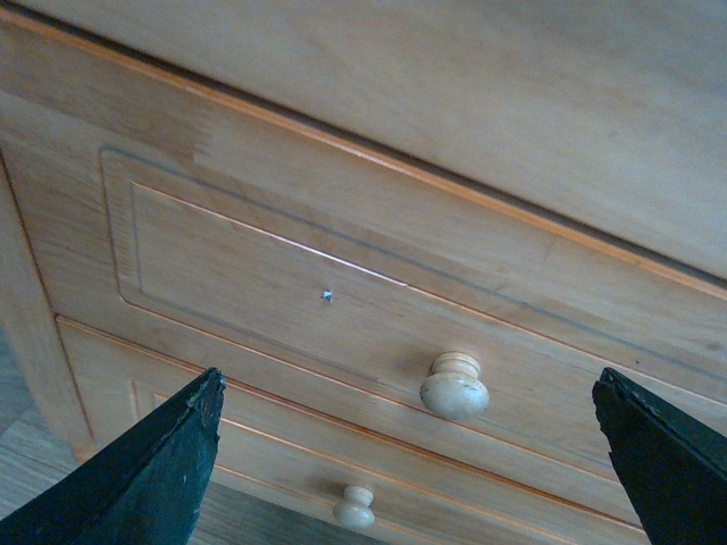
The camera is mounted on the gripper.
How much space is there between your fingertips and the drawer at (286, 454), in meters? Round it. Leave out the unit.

0.20

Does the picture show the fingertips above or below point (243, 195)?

below

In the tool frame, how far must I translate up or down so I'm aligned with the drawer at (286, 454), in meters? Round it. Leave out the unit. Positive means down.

0.16

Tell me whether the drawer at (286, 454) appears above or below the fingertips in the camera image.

below

